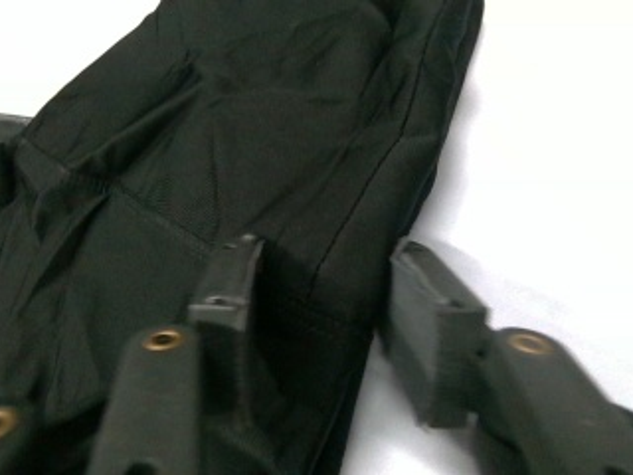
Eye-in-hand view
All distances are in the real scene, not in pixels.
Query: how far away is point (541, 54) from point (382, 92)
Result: 5.2 cm.
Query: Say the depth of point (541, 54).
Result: 12.6 cm.
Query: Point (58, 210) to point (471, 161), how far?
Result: 13.0 cm.
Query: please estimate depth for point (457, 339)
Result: 6.8 cm.
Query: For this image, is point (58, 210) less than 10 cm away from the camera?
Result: No.
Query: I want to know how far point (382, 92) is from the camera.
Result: 10.8 cm.
